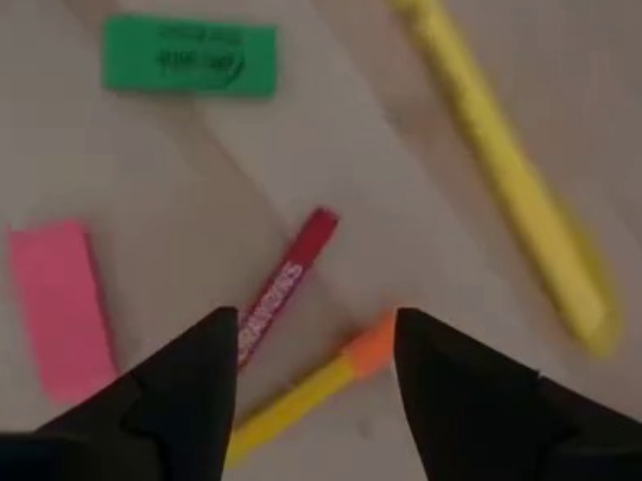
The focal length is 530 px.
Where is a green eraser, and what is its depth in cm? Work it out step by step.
Location: (166, 53)
Opposite edges: (104, 51), (276, 59)
Size in pixels = sqrt((276 - 104)^2 + (59 - 51)^2) = 172 px
Physical size ≈ 4.7 cm
Depth = focal length * physical size / size in pixels = 530 * 4.7 / 172 = 14.5 cm
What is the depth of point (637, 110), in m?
0.18
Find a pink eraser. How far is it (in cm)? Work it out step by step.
Location: (61, 296)
Opposite edges: (25, 320), (100, 303)
Size in pixels = sqrt((100 - 25)^2 + (320 - 303)^2) = 77 px
Physical size ≈ 2.0 cm
Depth = focal length * physical size / size in pixels = 530 * 2.0 / 77 = 13.8 cm
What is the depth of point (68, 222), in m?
0.15
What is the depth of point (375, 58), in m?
0.16
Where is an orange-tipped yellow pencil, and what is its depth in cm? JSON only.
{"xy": [363, 357], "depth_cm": 15.2}
